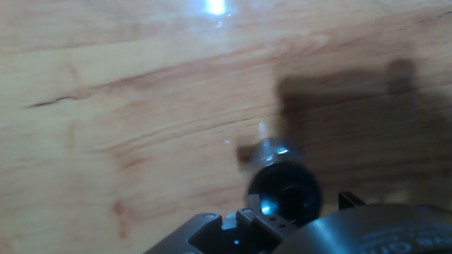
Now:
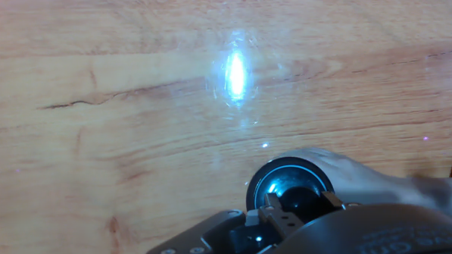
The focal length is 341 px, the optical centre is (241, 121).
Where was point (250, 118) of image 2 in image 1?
[240, 100]
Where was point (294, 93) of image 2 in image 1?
[281, 72]
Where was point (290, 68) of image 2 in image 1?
[276, 46]
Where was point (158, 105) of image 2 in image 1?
[145, 95]
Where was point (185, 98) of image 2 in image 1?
[171, 85]
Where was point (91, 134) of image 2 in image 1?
[83, 128]
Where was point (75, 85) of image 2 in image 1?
[56, 80]
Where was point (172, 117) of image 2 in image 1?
[161, 105]
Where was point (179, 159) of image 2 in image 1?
[173, 145]
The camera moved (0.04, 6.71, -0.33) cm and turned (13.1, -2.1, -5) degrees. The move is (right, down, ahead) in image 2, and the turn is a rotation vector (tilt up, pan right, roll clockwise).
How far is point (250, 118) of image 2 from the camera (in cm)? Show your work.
In image 1: (240, 100)
Lens distortion: small
Without the rotation = (240, 100) rotated by (-13.1, 2.1, 5) degrees = (251, 179)
Shift in y = 179 - 118 = 61 px
Pixels from centre = 179 - 121 = 58 px
Depth = (focal length * move down - pixels from centre * move ahead) / shift = (341 * 6.71 - 58 * (-0.33)) / 61 = (2288.11 - (-19.14)) / 61 = 2307.25 / 61 = 37.8 cm
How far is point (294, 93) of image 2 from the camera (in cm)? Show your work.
In image 1: (281, 72)
Lens distortion: small
Without the rotation = (281, 72) rotated by (-13.1, 2.1, 5) degrees = (294, 154)
Shift in y = 154 - 93 = 61 px
Pixels from centre = 154 - 121 = 33 px
Depth = (focal length * move down - pixels from centre * move ahead) / shift = (341 * 6.71 - 33 * (-0.33)) / 61 = (2288.11 - (-10.89)) / 61 = 2299 / 61 = 37.7 cm
